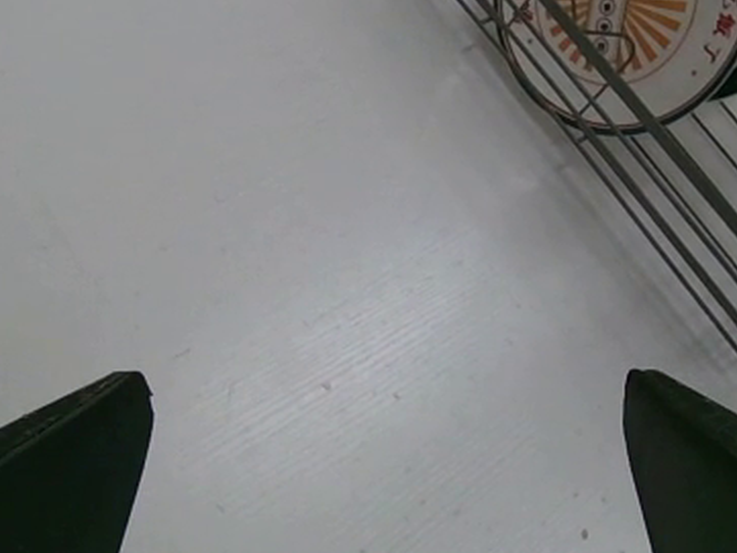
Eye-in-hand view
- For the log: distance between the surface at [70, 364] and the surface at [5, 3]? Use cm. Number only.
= 23.9
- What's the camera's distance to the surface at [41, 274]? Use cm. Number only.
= 45.2
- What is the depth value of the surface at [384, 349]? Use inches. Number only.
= 18.7
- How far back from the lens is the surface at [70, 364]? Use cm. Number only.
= 43.6
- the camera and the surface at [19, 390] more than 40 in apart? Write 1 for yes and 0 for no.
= 0
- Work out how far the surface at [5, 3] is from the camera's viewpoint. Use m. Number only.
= 0.511
